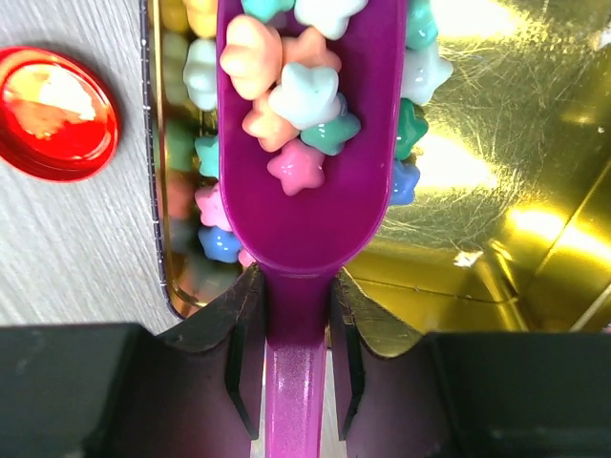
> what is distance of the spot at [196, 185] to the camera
163 millimeters.
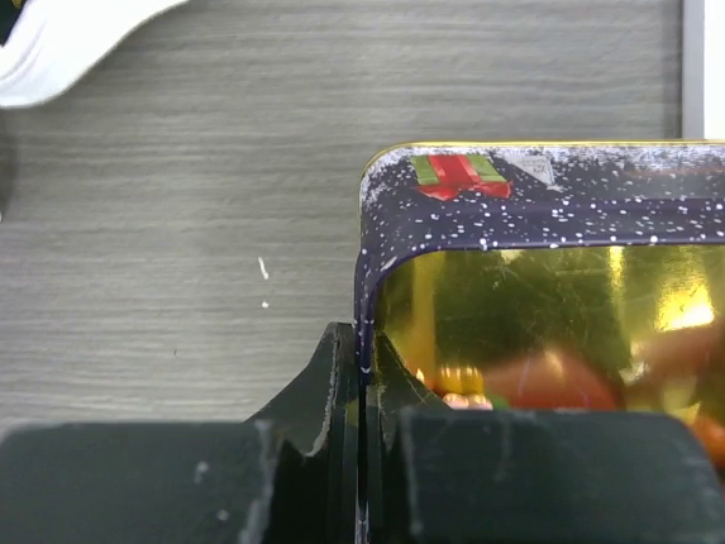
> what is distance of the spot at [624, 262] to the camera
168 millimeters.
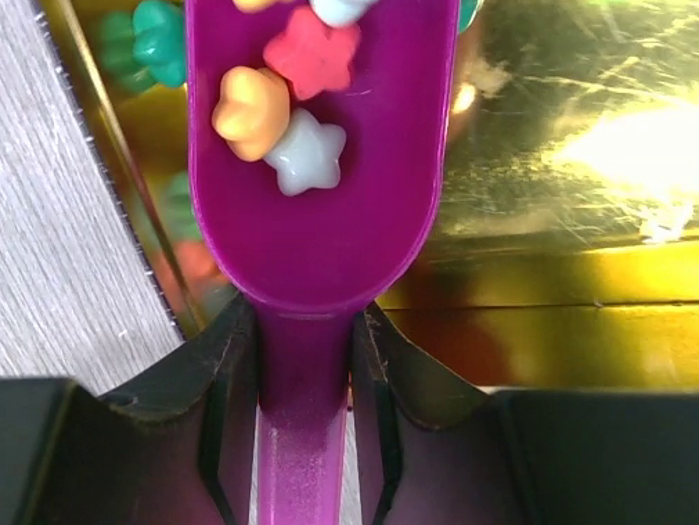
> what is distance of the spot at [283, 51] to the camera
118 millimeters.
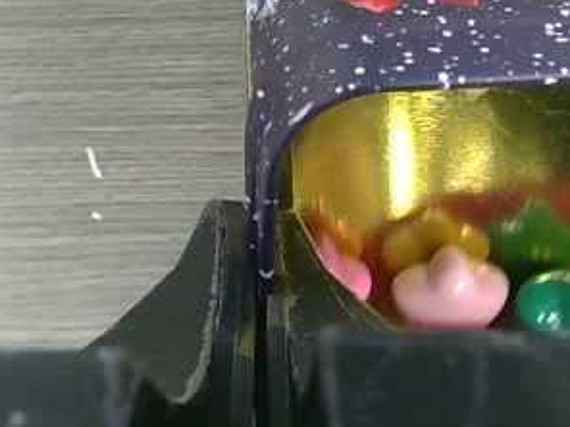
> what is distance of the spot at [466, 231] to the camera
210 millimeters.
